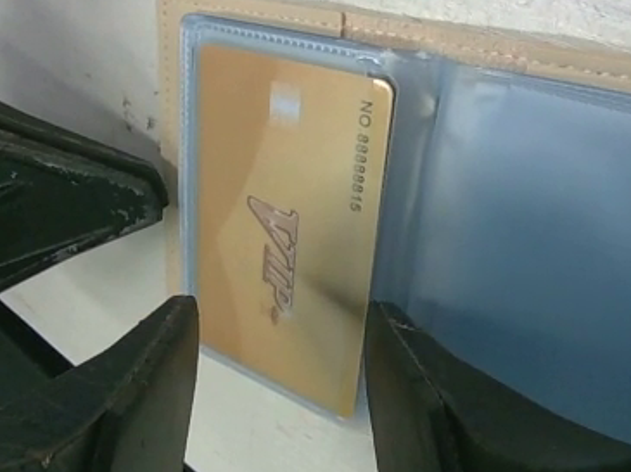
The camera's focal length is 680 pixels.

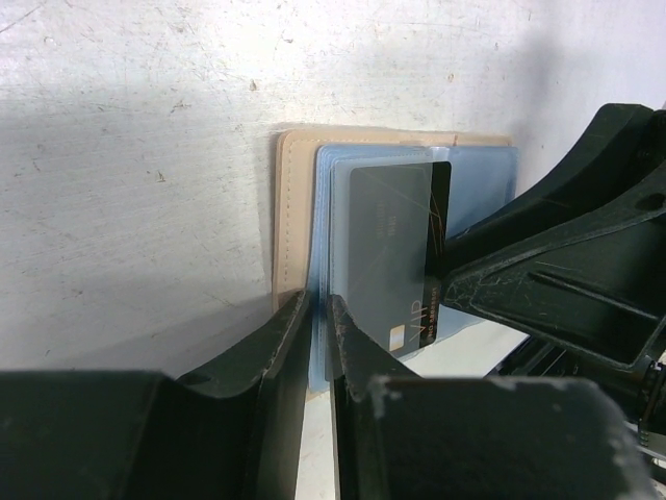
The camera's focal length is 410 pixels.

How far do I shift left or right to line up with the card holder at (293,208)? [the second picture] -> 0.8 cm left
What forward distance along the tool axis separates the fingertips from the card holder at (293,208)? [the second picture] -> 1.9 cm
